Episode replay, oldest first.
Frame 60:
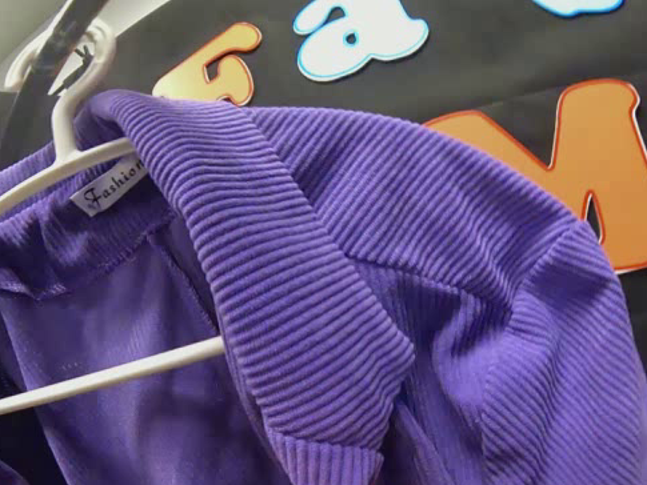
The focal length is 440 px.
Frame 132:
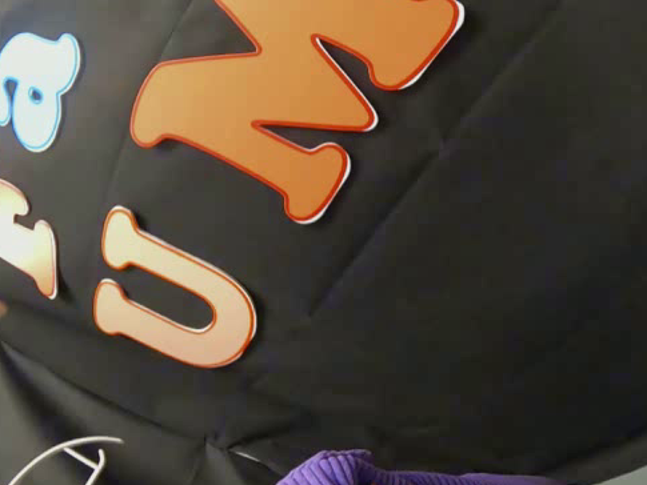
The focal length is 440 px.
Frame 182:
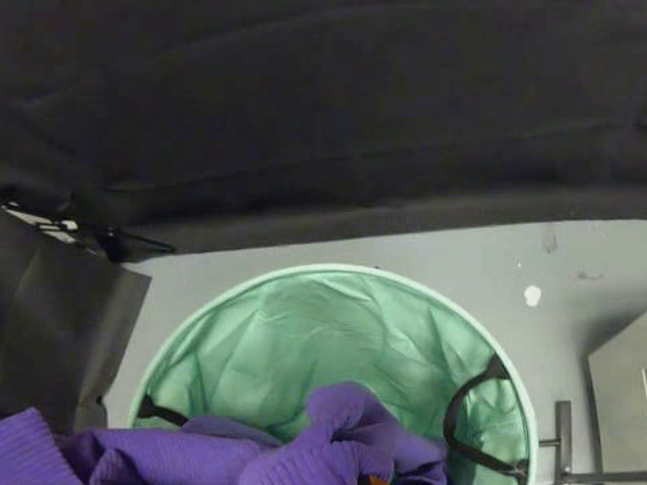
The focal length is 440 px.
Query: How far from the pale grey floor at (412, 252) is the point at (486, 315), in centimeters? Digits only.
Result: 24.5
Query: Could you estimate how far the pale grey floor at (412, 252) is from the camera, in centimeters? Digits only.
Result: 101.4
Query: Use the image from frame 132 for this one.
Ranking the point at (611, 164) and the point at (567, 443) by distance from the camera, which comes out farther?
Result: point at (567, 443)
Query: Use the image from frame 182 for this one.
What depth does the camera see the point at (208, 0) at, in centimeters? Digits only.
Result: 49.8
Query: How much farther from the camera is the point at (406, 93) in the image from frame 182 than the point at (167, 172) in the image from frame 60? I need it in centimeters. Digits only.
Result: 56.1
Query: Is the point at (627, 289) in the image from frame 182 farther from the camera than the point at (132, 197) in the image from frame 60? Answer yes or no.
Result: Yes.
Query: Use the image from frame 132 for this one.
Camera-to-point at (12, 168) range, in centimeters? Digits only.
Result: 64.5
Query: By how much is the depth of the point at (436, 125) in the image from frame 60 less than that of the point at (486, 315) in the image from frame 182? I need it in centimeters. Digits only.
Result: 26.6
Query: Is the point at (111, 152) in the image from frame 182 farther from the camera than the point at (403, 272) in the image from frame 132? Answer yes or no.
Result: Yes.
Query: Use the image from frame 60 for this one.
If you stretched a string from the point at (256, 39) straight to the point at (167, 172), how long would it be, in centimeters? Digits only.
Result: 77.2
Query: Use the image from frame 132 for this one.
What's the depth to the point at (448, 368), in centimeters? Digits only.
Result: 67.7
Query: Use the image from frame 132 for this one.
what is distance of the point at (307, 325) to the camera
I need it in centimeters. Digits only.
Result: 68.2
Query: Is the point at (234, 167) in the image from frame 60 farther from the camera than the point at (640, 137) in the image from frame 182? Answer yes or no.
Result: No.
